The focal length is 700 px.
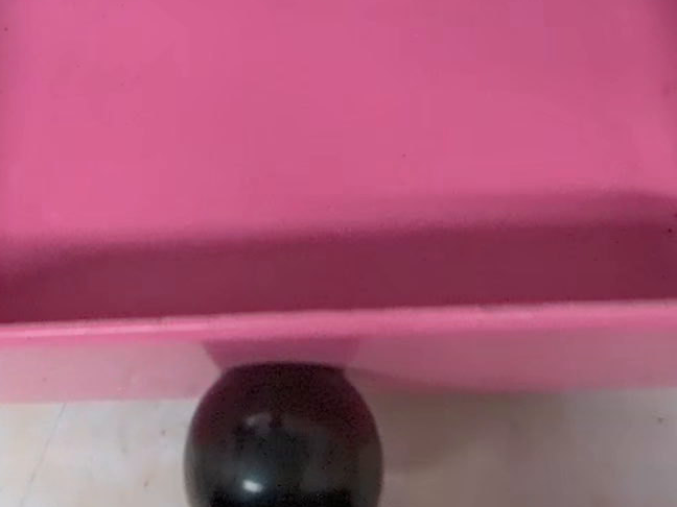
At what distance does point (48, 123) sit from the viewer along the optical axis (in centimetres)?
15.0

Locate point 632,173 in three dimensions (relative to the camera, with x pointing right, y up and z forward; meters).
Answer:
(0.057, 0.016, 0.147)

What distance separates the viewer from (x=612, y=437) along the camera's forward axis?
5.86 inches

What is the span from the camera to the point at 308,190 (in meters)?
0.147

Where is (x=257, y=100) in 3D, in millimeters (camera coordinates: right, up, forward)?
(-18, 32, 150)

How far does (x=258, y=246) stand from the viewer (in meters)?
0.145

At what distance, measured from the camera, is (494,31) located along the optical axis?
153 millimetres

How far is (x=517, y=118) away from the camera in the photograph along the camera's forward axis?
0.490ft

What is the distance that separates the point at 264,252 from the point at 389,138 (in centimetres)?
3.4

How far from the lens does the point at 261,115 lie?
0.149m

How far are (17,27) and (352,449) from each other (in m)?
0.119

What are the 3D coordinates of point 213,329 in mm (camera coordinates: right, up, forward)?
(-19, -10, 104)

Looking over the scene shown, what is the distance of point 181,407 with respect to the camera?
0.498 feet

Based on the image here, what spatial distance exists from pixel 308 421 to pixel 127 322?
0.030 meters

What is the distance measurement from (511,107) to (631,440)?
6.5 cm

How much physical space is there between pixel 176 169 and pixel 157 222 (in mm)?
11

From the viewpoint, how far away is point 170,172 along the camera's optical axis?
0.147m
